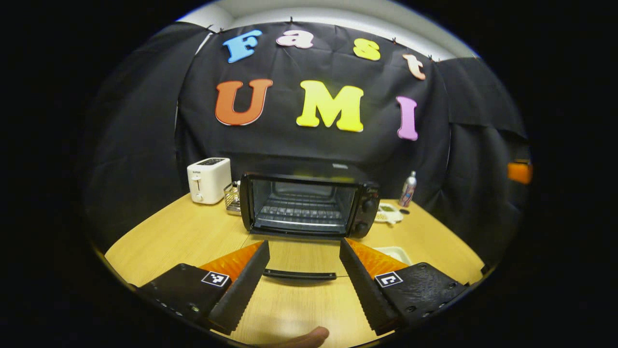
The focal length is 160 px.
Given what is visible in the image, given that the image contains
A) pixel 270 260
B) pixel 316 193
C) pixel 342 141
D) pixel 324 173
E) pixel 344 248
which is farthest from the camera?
pixel 342 141

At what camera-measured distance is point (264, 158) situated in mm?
699

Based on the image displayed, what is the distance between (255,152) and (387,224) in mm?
647

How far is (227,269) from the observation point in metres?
0.078

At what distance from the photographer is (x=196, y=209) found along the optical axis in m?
0.429

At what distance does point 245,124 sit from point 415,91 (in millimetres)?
1028

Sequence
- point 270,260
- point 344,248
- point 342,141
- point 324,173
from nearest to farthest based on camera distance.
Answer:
point 344,248 → point 270,260 → point 324,173 → point 342,141

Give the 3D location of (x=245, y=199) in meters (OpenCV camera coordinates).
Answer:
(-0.141, 0.057, 0.329)

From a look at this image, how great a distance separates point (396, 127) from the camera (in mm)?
692

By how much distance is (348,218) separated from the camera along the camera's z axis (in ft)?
1.168

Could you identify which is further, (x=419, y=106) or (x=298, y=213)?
(x=419, y=106)

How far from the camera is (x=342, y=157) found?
71.4 centimetres

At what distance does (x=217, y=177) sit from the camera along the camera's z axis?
0.469 meters

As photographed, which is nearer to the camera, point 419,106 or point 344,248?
point 344,248

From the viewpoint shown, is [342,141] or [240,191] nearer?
[240,191]

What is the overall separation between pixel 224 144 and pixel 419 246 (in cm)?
92.3

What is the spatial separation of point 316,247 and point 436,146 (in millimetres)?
993

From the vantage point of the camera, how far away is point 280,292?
7.94 inches

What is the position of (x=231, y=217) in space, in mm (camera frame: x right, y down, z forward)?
(-235, 140, 426)

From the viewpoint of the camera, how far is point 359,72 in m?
0.626

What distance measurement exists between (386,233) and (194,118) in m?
1.069

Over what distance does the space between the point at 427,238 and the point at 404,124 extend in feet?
2.206

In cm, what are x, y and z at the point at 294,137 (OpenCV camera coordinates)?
(-5.9, -21.1, 68.5)
